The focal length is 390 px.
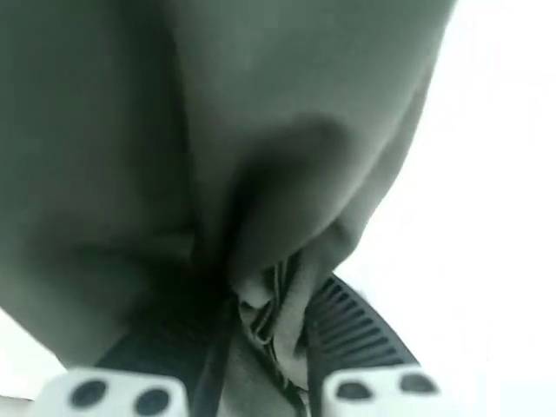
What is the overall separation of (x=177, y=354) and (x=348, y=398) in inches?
1.46

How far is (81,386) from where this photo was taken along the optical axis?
0.071 metres

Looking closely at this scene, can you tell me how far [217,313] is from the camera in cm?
10.2

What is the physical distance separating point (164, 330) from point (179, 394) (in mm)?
24

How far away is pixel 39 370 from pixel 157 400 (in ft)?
0.568

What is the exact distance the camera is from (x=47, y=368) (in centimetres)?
19.8

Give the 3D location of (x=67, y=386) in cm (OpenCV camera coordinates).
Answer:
(-4.0, 3.2, 7.1)

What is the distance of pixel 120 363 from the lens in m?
0.081

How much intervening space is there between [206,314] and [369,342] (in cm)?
4.1

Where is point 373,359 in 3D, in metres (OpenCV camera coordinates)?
(0.019, 0.032, 0.084)

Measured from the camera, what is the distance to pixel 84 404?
71 millimetres

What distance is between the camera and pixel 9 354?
198 millimetres

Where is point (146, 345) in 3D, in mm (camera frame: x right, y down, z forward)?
(-31, 30, 87)

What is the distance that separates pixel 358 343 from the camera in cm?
8.9

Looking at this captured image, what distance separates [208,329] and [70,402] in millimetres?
33

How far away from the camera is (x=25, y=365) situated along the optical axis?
0.662ft

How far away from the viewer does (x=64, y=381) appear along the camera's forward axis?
0.236 ft
